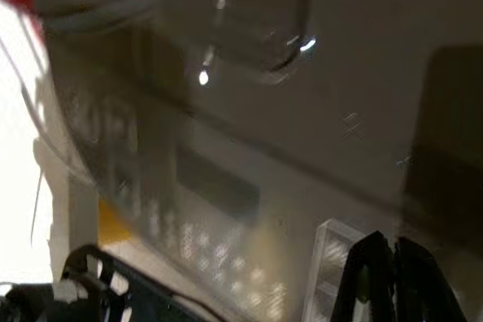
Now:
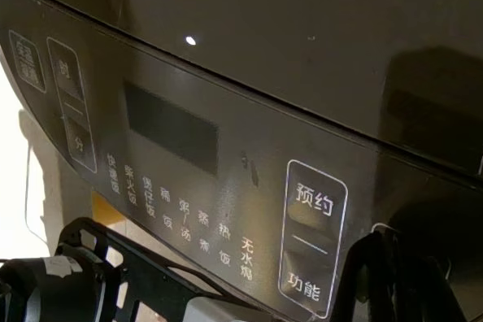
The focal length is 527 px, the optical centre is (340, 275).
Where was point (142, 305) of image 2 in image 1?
out of view
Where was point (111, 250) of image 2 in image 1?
[117, 277]
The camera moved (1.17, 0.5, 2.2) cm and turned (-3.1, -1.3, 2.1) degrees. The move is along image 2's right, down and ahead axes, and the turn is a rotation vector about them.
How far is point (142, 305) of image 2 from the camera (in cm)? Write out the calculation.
Same point in image 1: out of view, so can't triangulate
Estimated depth ≈ 51.9 cm
